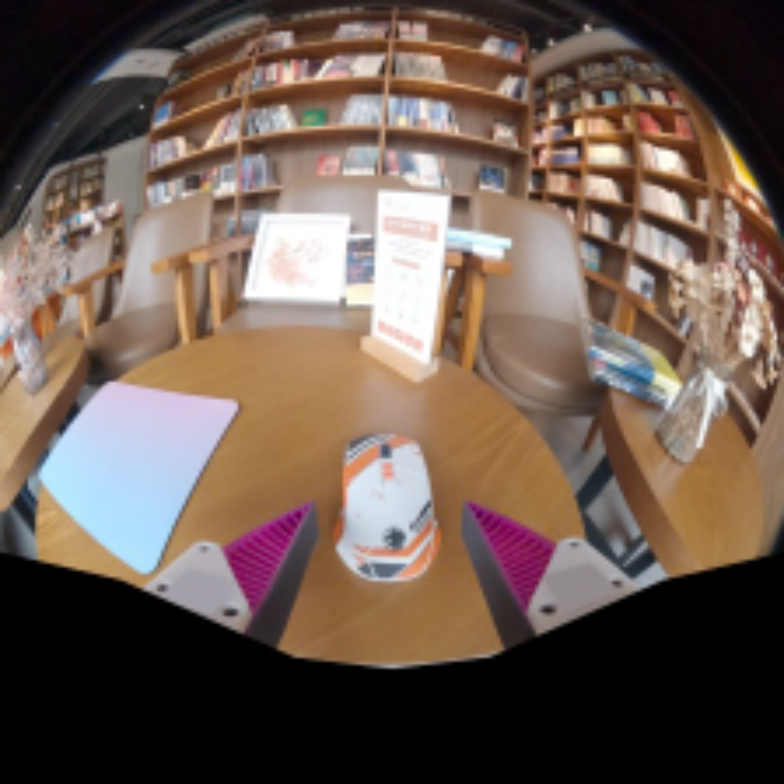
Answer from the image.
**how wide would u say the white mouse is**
Around 0.056 metres

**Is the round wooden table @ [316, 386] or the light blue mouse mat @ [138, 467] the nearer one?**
The light blue mouse mat

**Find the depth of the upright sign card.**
Around 0.327 metres

